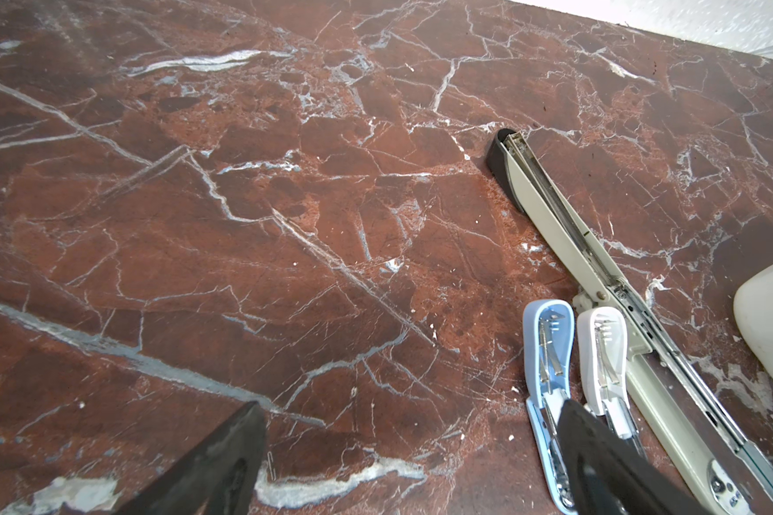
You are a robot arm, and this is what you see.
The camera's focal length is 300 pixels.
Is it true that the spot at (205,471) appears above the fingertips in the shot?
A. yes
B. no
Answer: B
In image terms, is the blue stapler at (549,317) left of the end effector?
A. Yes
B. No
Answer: B
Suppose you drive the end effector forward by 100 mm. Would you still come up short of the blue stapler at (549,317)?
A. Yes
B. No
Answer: B
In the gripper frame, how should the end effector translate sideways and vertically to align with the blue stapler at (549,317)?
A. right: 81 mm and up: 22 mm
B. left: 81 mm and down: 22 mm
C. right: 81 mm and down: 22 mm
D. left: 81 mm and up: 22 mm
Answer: C
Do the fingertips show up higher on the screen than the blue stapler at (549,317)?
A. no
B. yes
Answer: A
